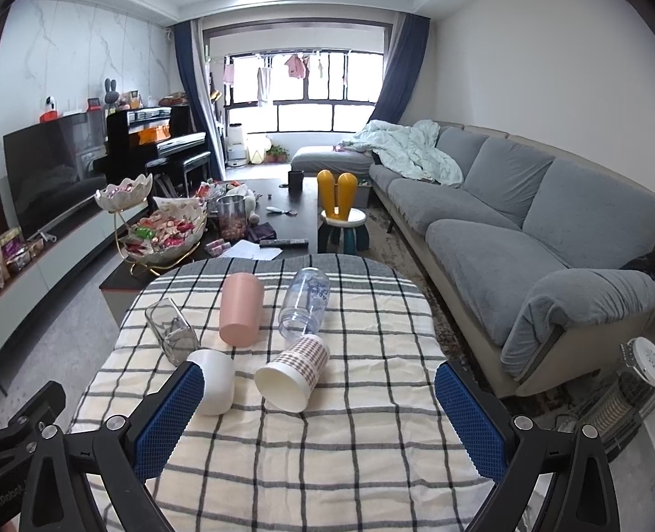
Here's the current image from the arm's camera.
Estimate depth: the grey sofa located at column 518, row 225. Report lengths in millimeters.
It's about 1320 mm away.
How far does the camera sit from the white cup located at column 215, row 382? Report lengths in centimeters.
Maybe 28.9 cm.
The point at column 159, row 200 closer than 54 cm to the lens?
no
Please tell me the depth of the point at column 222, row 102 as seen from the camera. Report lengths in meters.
Somewhere near 3.737 m.
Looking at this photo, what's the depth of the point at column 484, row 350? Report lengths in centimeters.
74.9 cm, roughly.
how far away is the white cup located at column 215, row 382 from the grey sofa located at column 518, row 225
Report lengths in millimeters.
Somewhere around 1648 mm.
